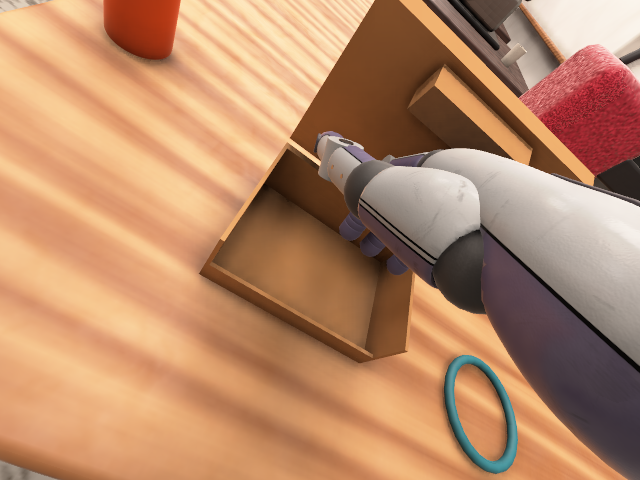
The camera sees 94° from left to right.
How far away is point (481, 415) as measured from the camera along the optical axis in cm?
32.0

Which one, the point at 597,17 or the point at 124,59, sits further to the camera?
the point at 597,17

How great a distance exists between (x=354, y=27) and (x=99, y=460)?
798 millimetres

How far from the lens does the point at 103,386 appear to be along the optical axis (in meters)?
0.171

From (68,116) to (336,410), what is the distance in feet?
1.027

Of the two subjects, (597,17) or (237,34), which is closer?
(237,34)

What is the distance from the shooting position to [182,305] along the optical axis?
0.212m

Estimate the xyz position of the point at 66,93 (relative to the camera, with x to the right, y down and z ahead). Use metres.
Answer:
(-0.204, -0.118, 0.239)

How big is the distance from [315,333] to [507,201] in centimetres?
20.3

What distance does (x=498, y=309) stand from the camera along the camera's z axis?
0.063 m

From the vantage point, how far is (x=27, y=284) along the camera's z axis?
0.569ft

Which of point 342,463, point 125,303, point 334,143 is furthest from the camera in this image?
point 342,463

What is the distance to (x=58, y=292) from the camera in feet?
0.588

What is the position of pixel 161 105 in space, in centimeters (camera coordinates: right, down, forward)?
(-15.1, -12.8, 28.3)

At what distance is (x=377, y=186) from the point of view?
10.2cm

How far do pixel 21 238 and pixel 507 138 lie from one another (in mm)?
289

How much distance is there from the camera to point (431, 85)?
0.147 metres

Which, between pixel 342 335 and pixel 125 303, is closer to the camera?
pixel 125 303

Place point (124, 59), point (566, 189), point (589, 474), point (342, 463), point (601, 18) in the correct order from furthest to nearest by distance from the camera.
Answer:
point (601, 18) > point (589, 474) > point (124, 59) > point (342, 463) > point (566, 189)

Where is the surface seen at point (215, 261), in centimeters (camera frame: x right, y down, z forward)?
(-8.2, 1.7, 23.2)

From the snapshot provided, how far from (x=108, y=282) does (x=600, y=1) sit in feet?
9.622

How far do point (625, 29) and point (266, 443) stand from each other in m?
2.431

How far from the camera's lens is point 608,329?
4.5 centimetres
